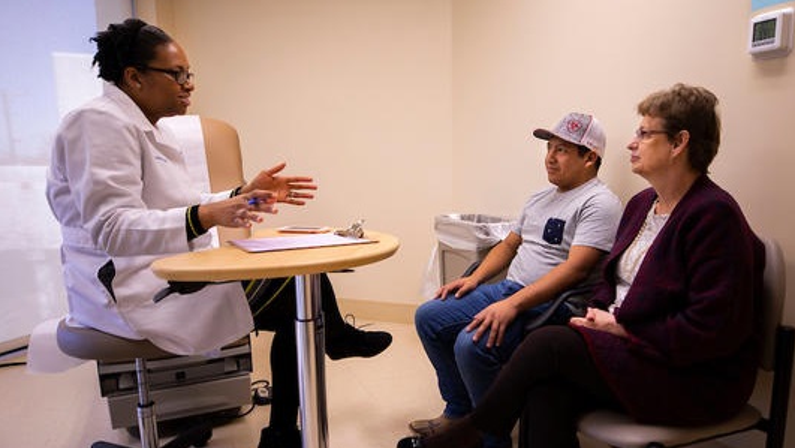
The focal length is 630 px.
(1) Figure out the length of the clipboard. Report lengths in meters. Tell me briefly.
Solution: 0.35 m end to end.
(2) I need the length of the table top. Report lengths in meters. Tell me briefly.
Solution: around 0.51 m
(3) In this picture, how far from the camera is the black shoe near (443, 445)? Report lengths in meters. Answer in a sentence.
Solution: It's 1.57 m away.
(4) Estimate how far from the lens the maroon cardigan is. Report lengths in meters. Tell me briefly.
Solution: Close to 1.39 m.
